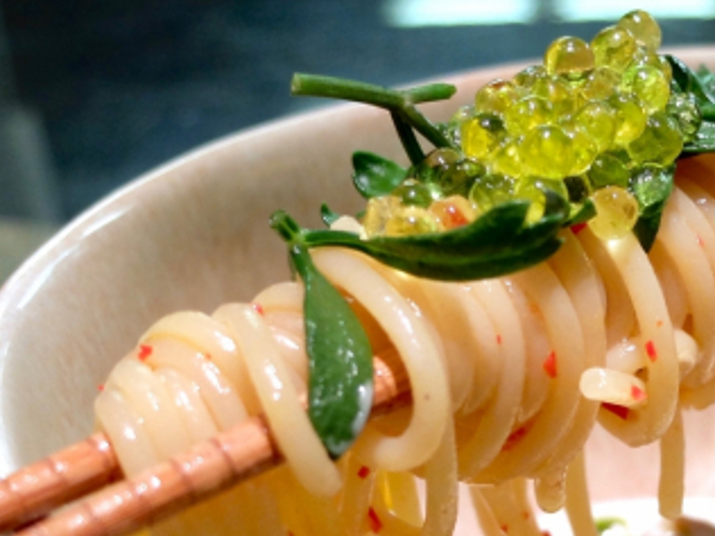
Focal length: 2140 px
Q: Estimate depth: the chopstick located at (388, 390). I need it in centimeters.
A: 26.3 centimeters
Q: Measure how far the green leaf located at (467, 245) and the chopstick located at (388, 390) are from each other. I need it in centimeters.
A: 2.1 centimeters
